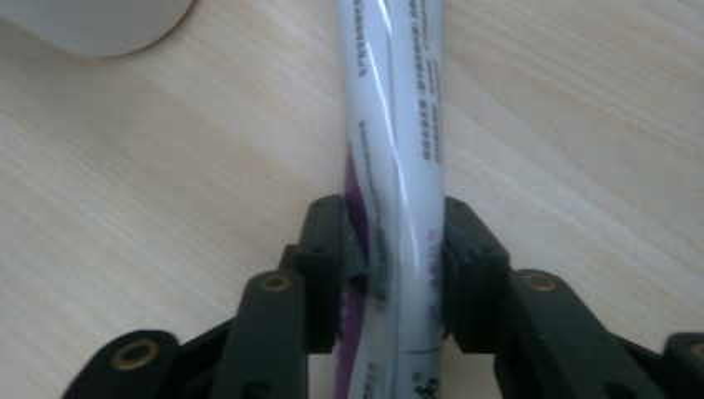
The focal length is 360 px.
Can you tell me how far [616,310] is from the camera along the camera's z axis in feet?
0.363

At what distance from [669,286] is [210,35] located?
172 millimetres

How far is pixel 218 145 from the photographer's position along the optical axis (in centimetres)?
12.5

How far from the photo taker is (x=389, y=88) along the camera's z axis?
7.8 cm

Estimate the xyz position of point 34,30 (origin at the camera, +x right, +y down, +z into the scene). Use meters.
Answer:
(-0.101, -0.053, 0.114)

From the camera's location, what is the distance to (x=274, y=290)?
0.216 feet

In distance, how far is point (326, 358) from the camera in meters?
0.110

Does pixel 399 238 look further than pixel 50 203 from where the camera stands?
No

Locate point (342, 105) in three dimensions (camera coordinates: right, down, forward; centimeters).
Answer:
(-0.3, -3.2, 12.2)

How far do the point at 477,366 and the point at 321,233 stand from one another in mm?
73

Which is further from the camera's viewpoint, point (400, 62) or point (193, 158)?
point (193, 158)

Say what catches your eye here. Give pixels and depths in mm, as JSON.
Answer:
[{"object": "toothpaste tube", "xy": [399, 125], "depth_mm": 77}]

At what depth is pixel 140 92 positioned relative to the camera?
5.06 inches

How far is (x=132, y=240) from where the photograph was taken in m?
0.125

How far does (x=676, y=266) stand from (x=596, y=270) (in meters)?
0.023

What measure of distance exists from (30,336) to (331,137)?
12.5cm

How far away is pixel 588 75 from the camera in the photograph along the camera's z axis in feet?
0.382

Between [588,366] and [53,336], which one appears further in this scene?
[53,336]
